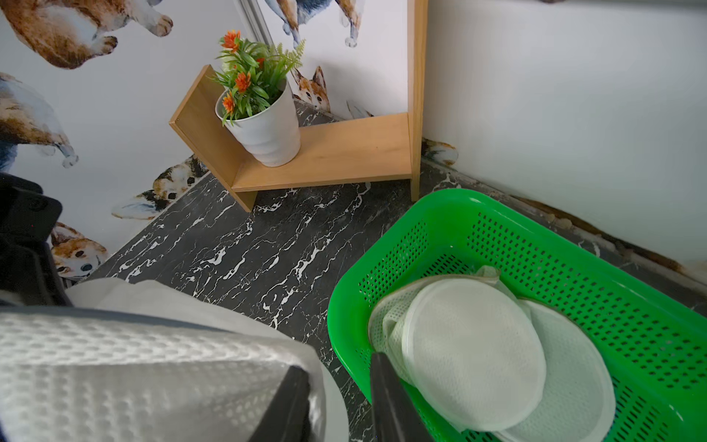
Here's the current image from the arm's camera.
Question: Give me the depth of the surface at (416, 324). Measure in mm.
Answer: 322mm.

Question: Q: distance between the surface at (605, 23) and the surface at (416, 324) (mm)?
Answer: 356mm.

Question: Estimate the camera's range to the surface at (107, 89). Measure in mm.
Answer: 500mm.

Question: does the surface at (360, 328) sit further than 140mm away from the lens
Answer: Yes.

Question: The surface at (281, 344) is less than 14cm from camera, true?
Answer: Yes.

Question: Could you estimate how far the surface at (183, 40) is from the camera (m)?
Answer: 0.547m.

